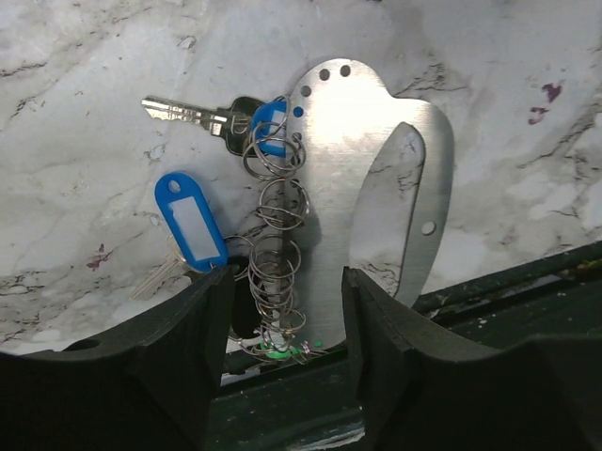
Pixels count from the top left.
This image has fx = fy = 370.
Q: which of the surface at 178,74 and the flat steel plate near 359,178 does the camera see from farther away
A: The flat steel plate near 359,178.
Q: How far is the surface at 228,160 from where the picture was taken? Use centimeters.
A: 15.8 centimeters.
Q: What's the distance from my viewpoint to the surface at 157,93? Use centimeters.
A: 14.3 centimeters.
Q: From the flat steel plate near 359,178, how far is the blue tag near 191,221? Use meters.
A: 0.078 meters.
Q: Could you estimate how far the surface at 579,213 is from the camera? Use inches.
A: 7.9 inches.
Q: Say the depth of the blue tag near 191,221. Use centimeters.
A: 16.2 centimeters.
